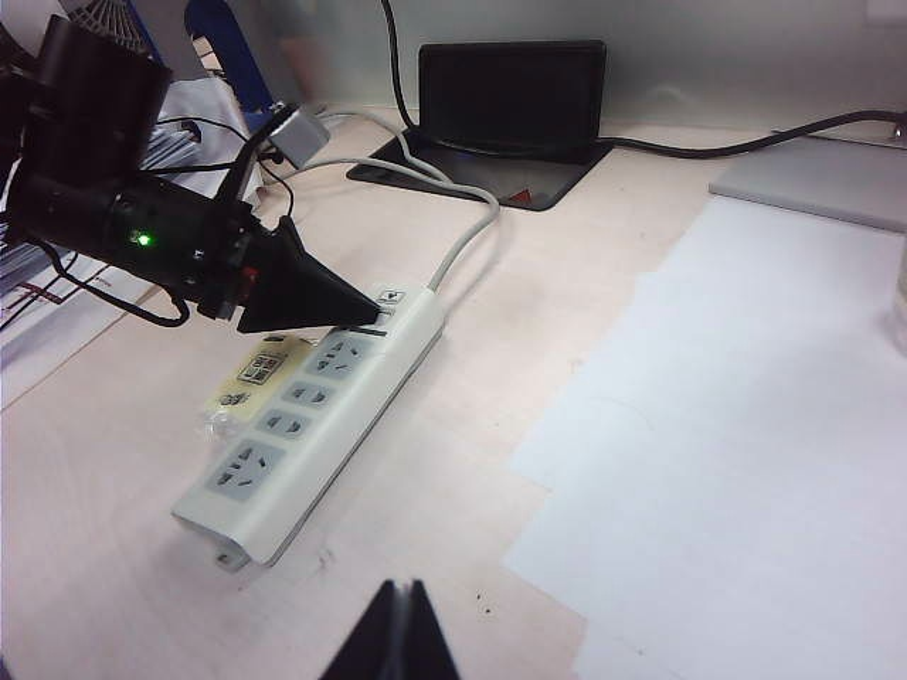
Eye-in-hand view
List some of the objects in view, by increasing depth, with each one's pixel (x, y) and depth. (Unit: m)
white paper sheet: [726, 472], 0.304 m
white power strip: [254, 500], 0.328 m
gray laptop: [866, 184], 0.426 m
black tablet: [543, 99], 0.598 m

